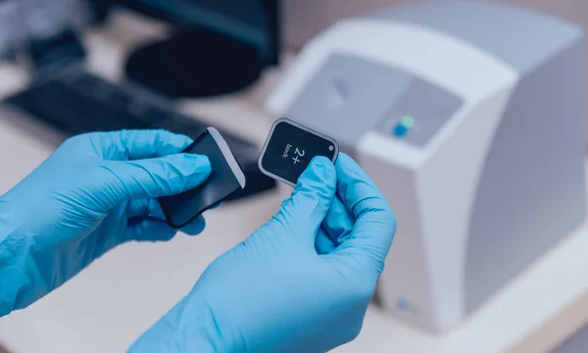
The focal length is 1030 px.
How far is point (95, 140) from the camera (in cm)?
98.4
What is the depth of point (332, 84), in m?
1.007
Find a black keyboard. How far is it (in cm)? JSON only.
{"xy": [122, 113], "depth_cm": 132.9}
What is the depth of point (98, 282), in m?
1.080
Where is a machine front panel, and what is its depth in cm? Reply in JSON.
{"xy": [372, 103], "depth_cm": 97.0}
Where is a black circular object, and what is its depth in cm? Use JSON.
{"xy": [195, 65], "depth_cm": 148.1}
